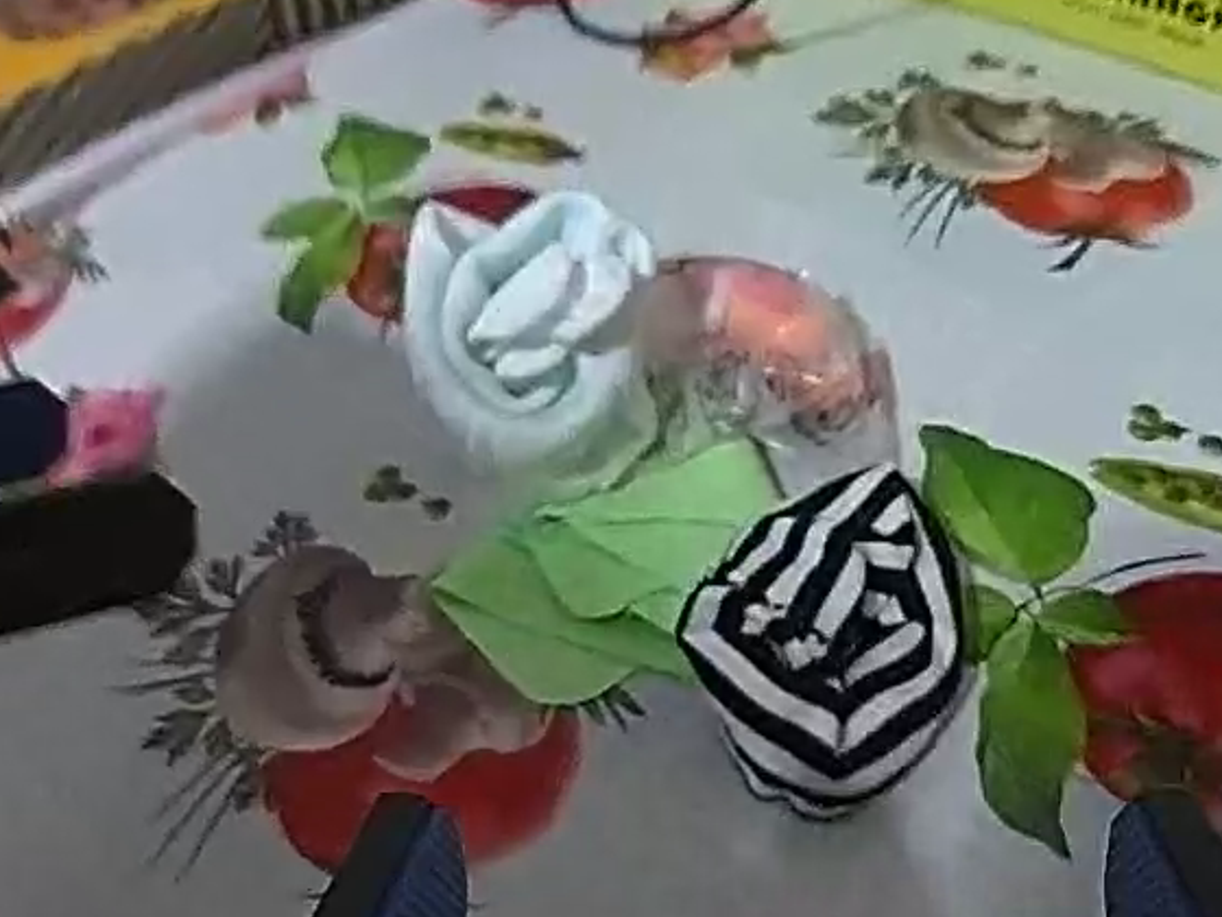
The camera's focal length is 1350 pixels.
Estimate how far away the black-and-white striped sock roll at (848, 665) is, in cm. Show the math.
Physical size ≈ 5.8 cm
Endpoints: (772, 513), (906, 781)
Apparent size = √((906 - 772)² + (781 - 513)²) = 300 px
Depth = focal length × physical size / apparent size = 1350 × 5.8 / 300 = 26.1 cm
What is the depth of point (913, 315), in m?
0.349
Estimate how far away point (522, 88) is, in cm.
44.1
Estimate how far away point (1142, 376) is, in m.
0.329
